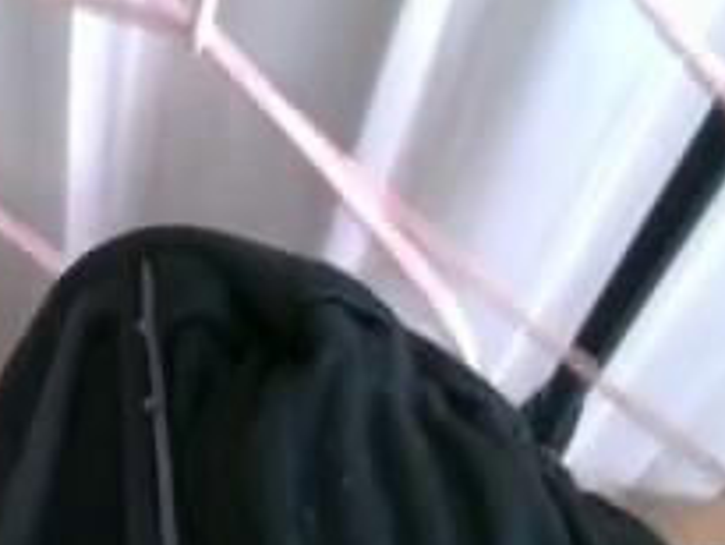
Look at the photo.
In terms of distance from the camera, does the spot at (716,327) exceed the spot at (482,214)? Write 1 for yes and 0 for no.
1

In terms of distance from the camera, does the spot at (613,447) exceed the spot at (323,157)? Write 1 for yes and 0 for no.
1

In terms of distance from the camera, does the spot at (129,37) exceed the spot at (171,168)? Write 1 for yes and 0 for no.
0

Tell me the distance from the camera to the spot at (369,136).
28.3 inches

